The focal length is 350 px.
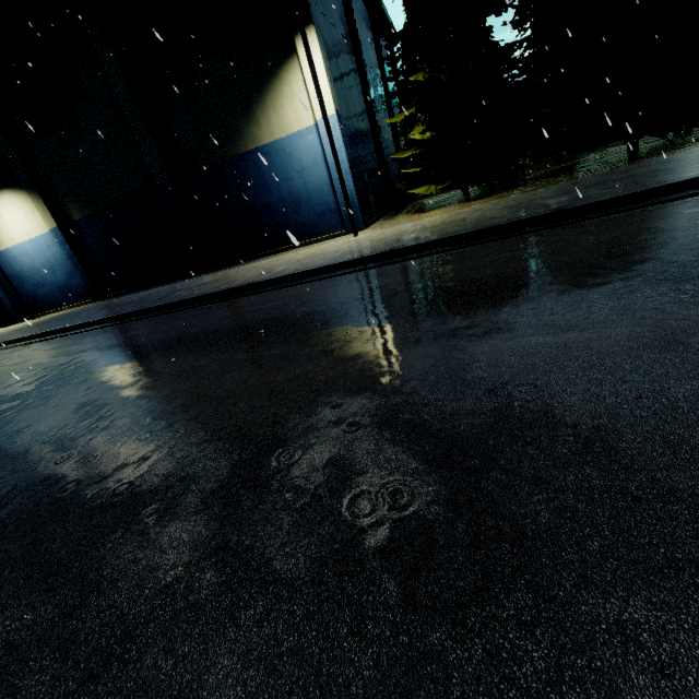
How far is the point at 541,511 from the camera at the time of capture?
1887 millimetres

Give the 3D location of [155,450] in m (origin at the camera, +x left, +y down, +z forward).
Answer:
(2.02, 1.05, 3.64)

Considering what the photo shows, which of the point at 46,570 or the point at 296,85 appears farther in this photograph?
the point at 296,85

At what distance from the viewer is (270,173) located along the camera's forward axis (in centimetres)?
1831

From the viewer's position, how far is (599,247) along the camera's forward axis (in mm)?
5555

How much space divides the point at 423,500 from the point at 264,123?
1993 centimetres

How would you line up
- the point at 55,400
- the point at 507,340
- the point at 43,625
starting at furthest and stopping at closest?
1. the point at 55,400
2. the point at 507,340
3. the point at 43,625

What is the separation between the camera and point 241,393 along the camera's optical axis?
4312 mm

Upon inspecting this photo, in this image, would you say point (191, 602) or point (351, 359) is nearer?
point (191, 602)

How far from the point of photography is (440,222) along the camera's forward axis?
11.3 metres

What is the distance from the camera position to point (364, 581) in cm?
181

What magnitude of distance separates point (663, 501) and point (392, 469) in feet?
4.80

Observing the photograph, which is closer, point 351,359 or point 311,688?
point 311,688

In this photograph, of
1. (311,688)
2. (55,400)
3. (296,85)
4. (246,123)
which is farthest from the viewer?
(246,123)

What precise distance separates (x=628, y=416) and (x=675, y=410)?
0.27 metres

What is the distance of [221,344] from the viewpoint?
257 inches

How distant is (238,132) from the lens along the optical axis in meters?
17.8

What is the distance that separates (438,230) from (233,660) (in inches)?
392

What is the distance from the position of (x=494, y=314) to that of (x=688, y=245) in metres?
2.85

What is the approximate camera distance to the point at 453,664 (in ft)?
4.63

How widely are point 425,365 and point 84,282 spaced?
2895 cm

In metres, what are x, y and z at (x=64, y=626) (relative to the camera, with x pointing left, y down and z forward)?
(1.68, 1.63, 2.06)

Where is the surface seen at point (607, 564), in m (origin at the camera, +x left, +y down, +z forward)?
(-1.17, 0.97, 1.58)
